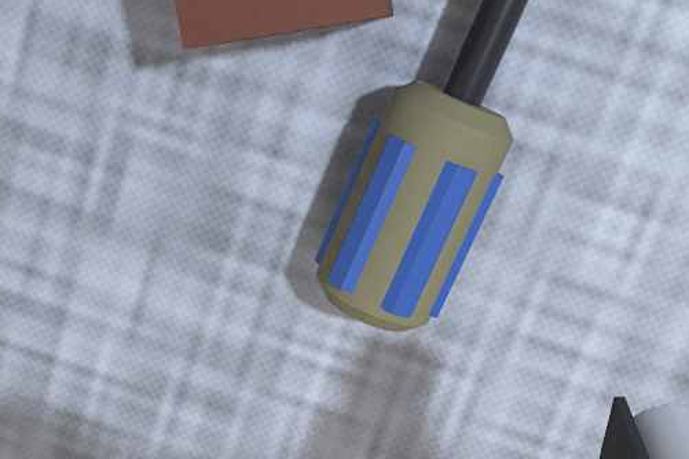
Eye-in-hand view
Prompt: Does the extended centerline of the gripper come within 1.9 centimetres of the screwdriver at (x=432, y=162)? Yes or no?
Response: no

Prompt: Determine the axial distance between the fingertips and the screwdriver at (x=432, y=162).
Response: The screwdriver at (x=432, y=162): 5.4 centimetres.

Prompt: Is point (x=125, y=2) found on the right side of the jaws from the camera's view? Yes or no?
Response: no

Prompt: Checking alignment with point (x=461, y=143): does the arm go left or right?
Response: Hmm, right.

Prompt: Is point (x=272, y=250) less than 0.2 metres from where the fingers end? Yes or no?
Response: yes

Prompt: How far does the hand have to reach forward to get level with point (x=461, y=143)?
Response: That'd be 5.4 centimetres.

